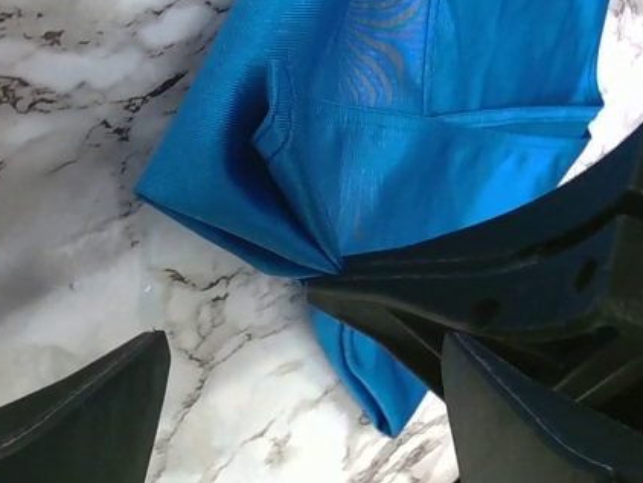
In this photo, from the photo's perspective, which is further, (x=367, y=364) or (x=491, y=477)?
(x=367, y=364)

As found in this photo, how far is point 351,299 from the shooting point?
0.19 m

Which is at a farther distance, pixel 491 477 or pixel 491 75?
pixel 491 75

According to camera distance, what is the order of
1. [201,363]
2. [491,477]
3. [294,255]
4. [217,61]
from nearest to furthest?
[491,477] < [217,61] < [294,255] < [201,363]

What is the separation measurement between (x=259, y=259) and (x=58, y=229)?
0.179ft

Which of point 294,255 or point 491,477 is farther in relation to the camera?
point 294,255

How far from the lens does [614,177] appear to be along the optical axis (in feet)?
0.40

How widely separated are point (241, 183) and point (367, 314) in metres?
0.06

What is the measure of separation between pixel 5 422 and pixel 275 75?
100mm

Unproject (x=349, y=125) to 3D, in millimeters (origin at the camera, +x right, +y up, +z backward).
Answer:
(11, 43, -224)

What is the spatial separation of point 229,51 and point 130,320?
8.8 cm

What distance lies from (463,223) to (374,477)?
0.496 ft

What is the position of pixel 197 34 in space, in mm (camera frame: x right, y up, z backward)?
(-35, 58, -172)

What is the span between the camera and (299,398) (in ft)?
0.84

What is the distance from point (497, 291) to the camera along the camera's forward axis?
0.460 feet

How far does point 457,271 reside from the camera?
158 millimetres

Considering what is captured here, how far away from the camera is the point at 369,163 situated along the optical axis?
238 millimetres

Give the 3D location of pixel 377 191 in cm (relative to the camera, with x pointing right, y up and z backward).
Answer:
(2.3, 2.0, -24.6)

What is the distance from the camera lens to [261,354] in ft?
0.76

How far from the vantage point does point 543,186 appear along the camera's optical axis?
348mm

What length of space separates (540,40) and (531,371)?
226 mm

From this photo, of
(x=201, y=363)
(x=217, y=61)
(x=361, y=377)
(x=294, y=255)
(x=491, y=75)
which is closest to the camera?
(x=217, y=61)

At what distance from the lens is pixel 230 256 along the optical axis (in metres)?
0.20
